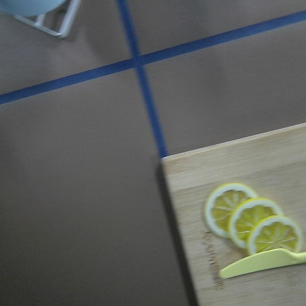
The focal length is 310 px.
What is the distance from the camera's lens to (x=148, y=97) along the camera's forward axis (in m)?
0.340

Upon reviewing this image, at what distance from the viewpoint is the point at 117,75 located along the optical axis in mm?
339

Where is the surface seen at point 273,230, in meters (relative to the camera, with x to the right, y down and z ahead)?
(0.125, 0.081, 0.328)

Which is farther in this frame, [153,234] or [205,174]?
[153,234]

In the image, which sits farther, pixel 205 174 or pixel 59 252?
pixel 59 252

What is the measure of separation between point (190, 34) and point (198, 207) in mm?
185

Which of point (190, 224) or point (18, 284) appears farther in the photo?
point (18, 284)

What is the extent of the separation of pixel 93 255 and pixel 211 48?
266 millimetres

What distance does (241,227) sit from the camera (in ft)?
1.083

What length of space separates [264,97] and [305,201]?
11.8 cm

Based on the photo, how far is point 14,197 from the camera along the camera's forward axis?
0.355m

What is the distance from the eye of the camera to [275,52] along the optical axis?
0.332 metres

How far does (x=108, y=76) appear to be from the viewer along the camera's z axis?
340 mm

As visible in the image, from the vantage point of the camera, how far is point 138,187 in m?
0.350

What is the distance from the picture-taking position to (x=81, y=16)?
0.334m

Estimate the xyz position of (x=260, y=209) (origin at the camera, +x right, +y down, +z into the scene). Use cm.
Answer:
(11.2, 5.9, 32.8)

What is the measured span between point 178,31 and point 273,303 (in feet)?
1.015
